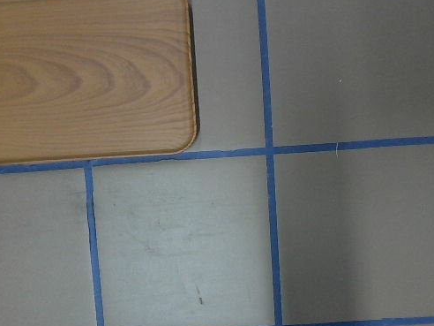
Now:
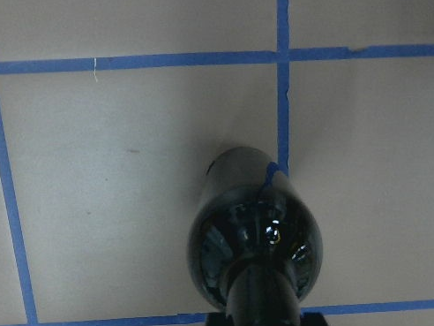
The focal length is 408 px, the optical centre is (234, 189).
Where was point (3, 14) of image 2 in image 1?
[283, 118]
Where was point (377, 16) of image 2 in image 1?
out of view
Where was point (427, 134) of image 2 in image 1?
out of view
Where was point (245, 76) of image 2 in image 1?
[432, 151]
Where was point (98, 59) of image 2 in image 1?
[339, 143]
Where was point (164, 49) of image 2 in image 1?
[380, 136]
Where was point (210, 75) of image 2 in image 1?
[409, 151]
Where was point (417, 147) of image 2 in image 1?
out of view
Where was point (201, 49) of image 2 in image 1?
[404, 136]
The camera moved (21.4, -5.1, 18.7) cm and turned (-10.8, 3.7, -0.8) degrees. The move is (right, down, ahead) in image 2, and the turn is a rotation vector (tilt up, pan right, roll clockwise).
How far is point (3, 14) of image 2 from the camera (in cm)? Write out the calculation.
Match in image 1: (283, 118)
Lens distortion: small
With the camera's turn undone = (283, 118) rotated by (10.8, -3.7, 0.8) degrees = (260, 36)
Shift in x = 260 - 3 = 257 px
Pixels from centre = 260 - 234 = 26 px
Depth = (focal length · move right - pixels from centre · move ahead) / shift = (408 · 21.4 - 26 · 18.7) / 257 = (8731.2 - 486.2) / 257 = 8245 / 257 = 32.1 cm
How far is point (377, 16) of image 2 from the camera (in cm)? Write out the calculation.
Match in image 1: out of view, so can't triangulate
Estimated depth ≈ 33.0 cm
